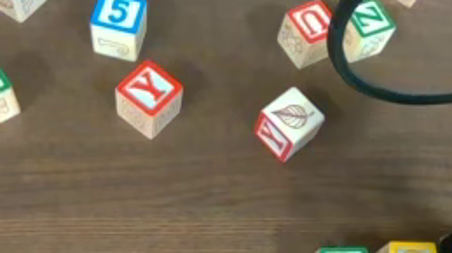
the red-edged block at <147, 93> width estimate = 37 mm.
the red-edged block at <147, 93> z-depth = 345 mm.
